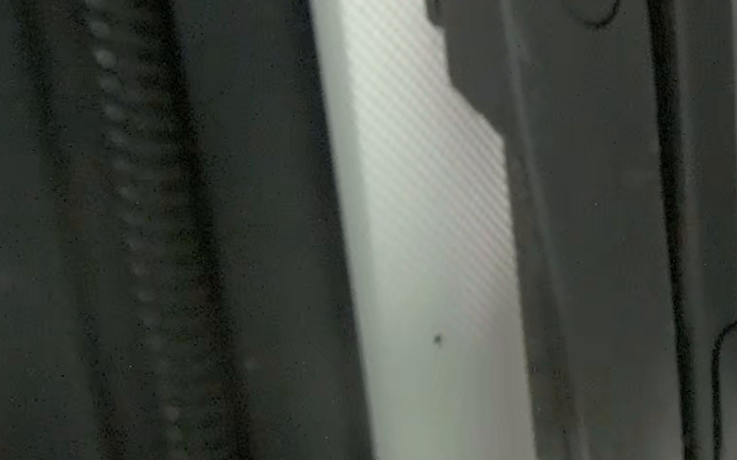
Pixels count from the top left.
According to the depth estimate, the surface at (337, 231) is 8.2 centimeters from the camera.
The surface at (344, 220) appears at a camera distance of 8.2 centimeters.
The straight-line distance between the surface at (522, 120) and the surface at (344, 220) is 2.7 centimeters.
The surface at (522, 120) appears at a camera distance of 6.4 centimeters.
